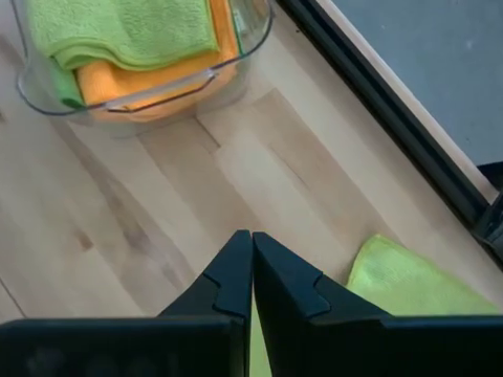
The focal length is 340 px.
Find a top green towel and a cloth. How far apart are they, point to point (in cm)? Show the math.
Top green towel: at (143, 35), depth ≈ 24.9 cm
Cloth: at (66, 88), depth ≈ 24.4 cm
Offset in the image plane ≈ 6.8 cm
Depth offset = 24.9 − 24.4 = 0.5 cm
Straight-line distance = √(offset in the image plane² + depth offset²) = √(6.8² + 0.5²) = 6.8 cm
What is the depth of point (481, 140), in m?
1.146
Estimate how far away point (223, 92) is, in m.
0.306
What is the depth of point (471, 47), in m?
1.188
